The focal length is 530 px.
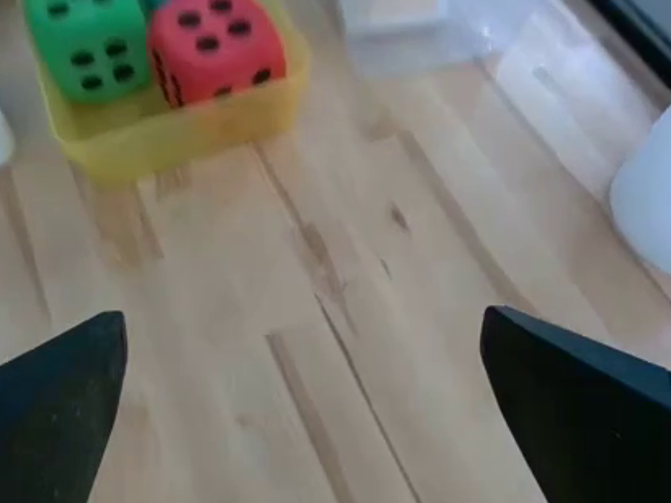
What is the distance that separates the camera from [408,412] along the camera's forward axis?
0.352m

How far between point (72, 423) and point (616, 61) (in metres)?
0.547

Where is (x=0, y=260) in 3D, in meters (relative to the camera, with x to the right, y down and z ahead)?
(-0.241, 0.007, 0.356)

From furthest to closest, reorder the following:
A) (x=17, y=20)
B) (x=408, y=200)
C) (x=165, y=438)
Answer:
(x=17, y=20), (x=408, y=200), (x=165, y=438)

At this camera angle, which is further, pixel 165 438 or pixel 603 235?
pixel 603 235

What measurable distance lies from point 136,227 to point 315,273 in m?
0.137

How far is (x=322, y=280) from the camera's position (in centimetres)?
38.1

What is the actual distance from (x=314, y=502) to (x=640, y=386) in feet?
0.931

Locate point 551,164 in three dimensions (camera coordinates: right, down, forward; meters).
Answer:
(0.169, -0.069, 0.447)

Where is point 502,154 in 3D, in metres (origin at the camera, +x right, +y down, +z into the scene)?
(0.131, -0.078, 0.445)

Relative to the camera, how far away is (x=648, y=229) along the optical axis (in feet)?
1.320

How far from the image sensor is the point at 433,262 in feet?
1.307

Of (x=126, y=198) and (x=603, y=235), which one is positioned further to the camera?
(x=603, y=235)

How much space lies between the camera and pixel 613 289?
1.336 ft

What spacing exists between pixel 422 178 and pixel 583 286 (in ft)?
0.454

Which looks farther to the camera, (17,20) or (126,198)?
(17,20)

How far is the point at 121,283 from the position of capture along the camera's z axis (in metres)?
0.361

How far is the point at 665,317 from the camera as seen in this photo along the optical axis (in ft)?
1.323

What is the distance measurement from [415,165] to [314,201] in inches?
3.44

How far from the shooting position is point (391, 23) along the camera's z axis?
1.532 ft

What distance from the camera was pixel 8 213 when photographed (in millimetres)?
371

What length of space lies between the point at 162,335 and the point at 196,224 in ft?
0.284

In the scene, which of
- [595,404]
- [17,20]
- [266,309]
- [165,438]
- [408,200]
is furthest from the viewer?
[17,20]
